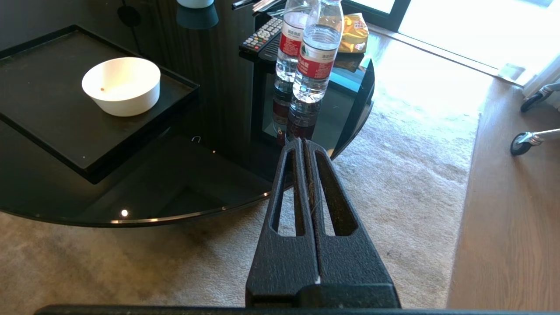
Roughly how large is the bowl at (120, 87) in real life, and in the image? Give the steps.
Physical size ≈ 11.9 cm
Endpoints: (82, 87), (159, 87)
Apparent size = 159 - 82 = 77 px
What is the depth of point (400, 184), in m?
1.019
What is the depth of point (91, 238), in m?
0.773
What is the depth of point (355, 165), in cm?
105.5
